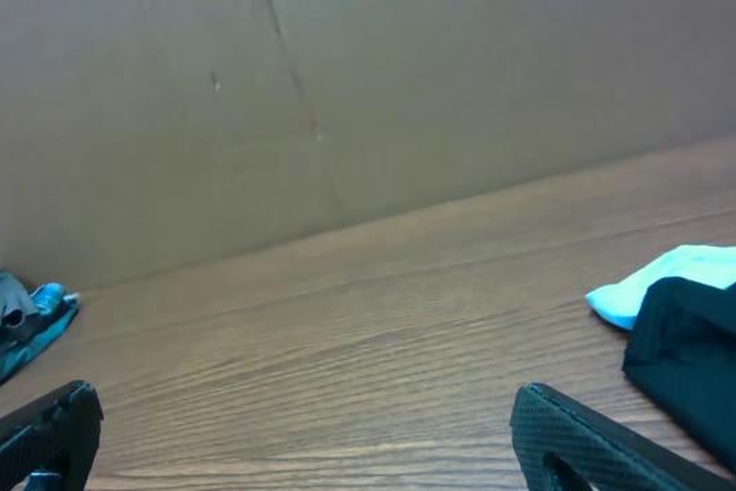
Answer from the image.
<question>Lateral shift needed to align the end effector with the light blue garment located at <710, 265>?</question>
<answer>Right: 30.0 centimetres.</answer>
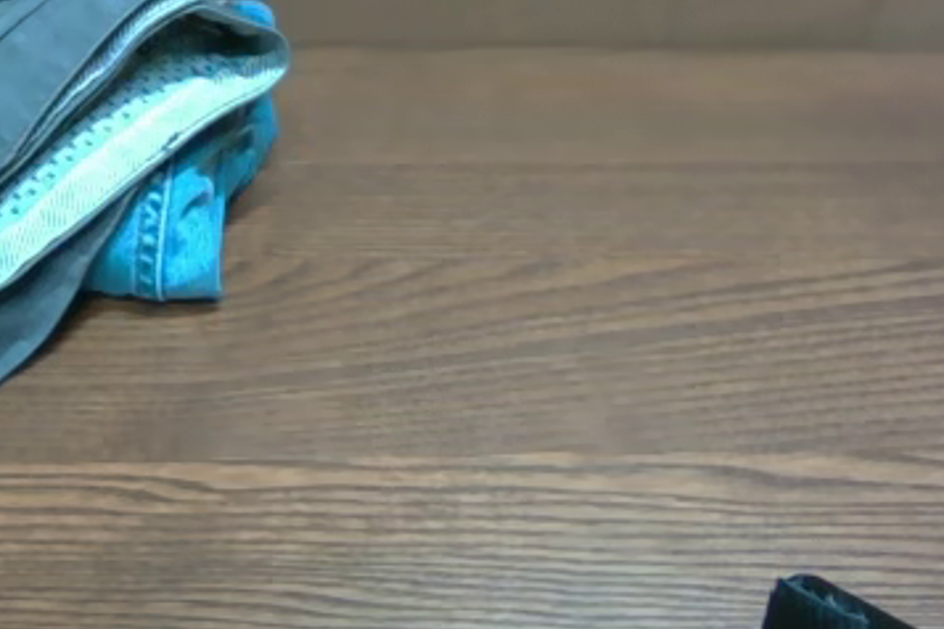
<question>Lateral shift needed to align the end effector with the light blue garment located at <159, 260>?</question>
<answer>Left: 8.5 centimetres.</answer>
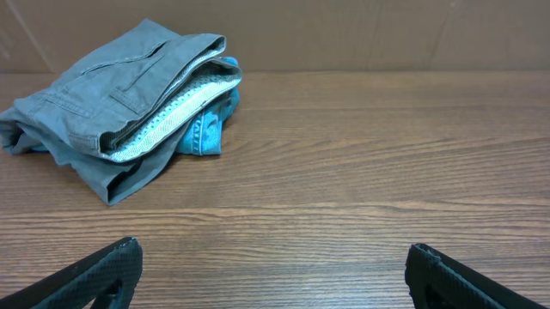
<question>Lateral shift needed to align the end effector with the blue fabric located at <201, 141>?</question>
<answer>Left: 9.7 centimetres.</answer>
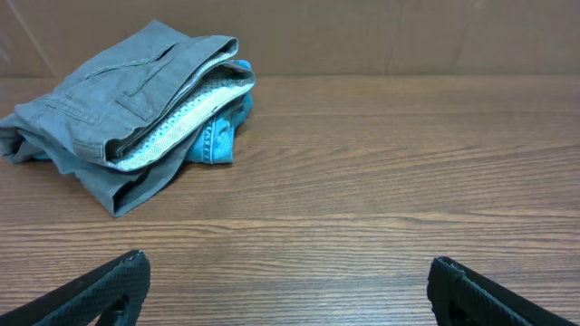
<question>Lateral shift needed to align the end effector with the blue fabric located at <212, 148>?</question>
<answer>Left: 9.6 centimetres.</answer>
